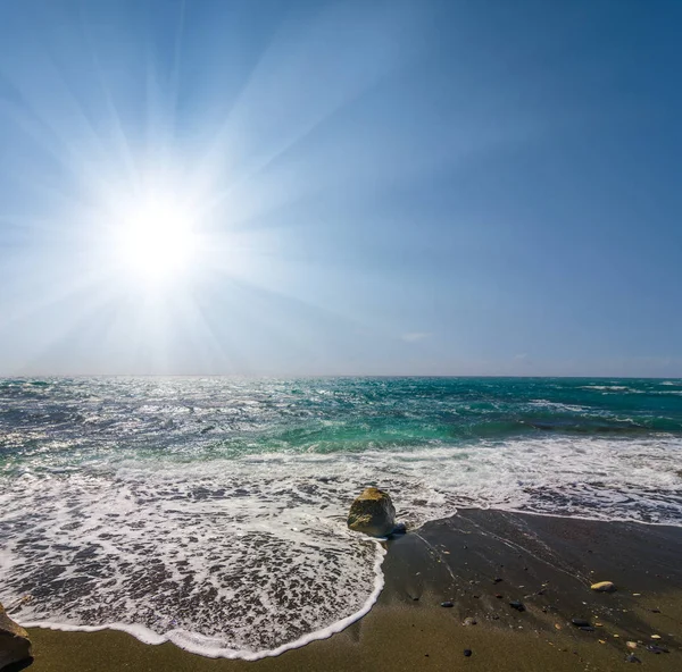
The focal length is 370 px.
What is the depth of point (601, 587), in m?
4.959
